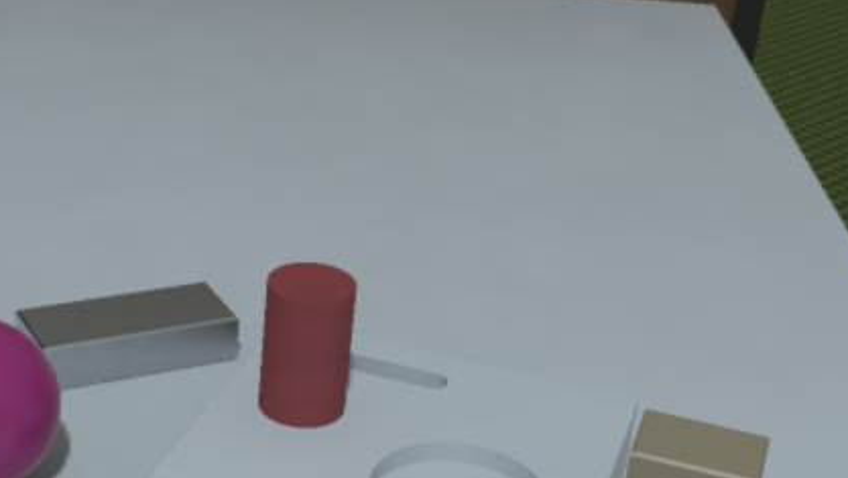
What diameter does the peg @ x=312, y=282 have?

2.6 centimeters

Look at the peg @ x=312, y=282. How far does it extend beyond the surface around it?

4.1 centimeters

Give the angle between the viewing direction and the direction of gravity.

65 degrees

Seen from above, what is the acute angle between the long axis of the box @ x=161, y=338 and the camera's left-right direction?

30 degrees

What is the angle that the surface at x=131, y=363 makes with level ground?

90 degrees

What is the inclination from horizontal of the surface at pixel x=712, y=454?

0 degrees

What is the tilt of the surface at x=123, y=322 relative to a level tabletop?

0 degrees

